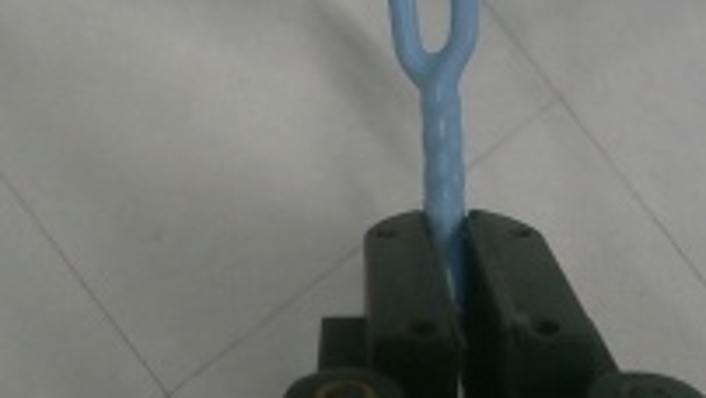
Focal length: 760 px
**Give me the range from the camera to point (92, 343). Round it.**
14 cm

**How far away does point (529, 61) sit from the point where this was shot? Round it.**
14 cm

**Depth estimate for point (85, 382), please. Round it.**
14 cm

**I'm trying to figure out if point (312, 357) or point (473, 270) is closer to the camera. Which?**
point (473, 270)

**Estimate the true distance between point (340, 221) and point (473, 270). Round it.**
5 cm

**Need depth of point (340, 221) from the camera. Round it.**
14 cm

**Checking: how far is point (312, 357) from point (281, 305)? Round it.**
1 cm

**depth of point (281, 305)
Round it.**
14 cm

